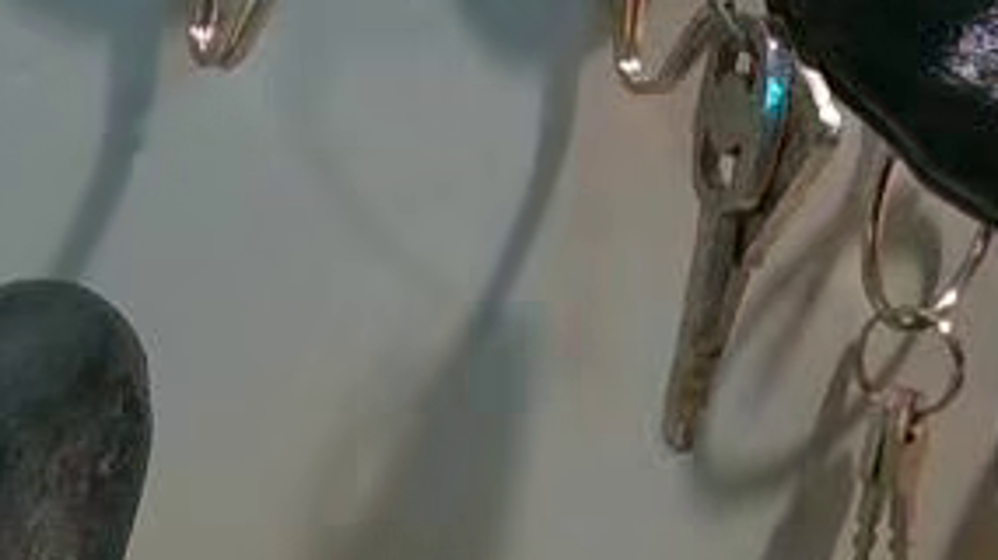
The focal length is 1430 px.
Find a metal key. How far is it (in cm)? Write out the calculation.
Location: (744, 96)
Edge pixels: (698, 420), (756, 19)
Size in the image = √((756 − 698)² + (420 − 19)²) = 405 px
Real size ≈ 6.7 cm
Depth = focal length × real size / size in the image = 1430 × 6.7 / 405 = 23.7 cm
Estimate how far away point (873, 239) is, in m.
0.246
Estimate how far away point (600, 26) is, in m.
0.210
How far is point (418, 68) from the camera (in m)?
0.197
